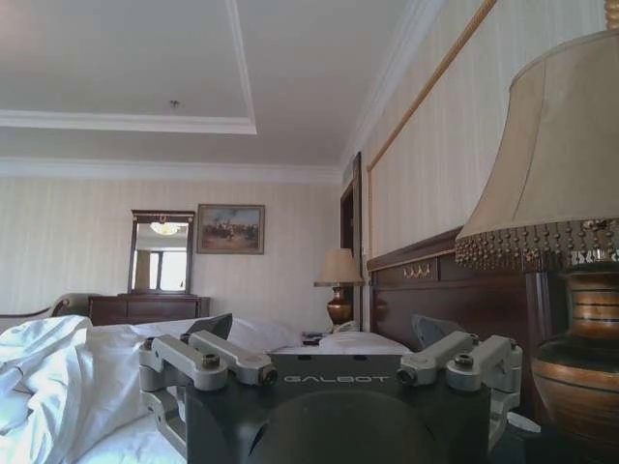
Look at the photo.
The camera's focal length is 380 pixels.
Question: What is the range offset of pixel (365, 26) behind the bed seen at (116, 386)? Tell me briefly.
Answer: Around 3.7 ft, I think.

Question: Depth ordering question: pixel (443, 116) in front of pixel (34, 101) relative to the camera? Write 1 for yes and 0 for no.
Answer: 1

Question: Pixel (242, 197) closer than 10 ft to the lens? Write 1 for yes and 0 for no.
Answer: 0

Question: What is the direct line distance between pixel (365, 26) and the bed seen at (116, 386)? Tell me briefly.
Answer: Around 7.1 ft.

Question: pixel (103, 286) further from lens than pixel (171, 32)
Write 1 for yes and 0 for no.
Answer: 1

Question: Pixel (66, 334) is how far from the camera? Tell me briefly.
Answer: The camera is 3.6 ft from pixel (66, 334).

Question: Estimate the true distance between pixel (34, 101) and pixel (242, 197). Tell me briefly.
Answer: It comes to 7.0 ft.

